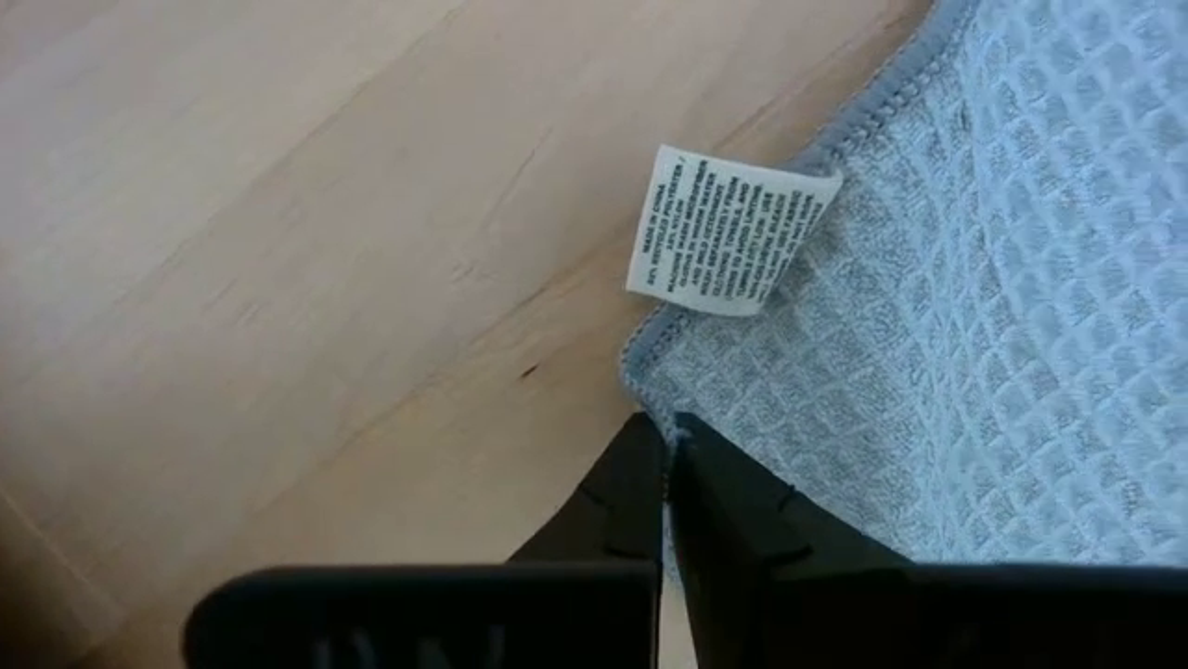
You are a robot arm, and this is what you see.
<question>What would you say the width of the white label is? Answer in a sentence.</question>
<answer>I'd put it at 26 mm.</answer>
<question>What's the depth to the white label? Answer in a sentence.</question>
<answer>It's about 98 mm away.</answer>
